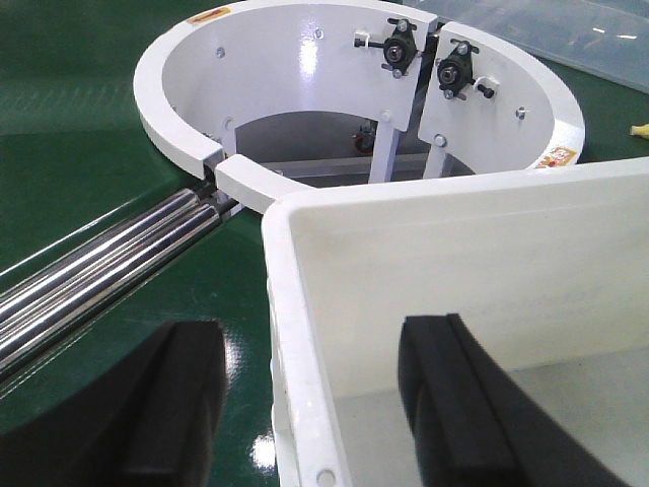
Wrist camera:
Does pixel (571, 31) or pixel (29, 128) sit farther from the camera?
Pixel (571, 31).
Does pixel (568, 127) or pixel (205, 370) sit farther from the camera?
Pixel (568, 127).
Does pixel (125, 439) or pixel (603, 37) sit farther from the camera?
Pixel (603, 37).
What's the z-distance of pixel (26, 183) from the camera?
About 0.623 meters.
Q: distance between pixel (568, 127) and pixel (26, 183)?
About 0.700 meters.
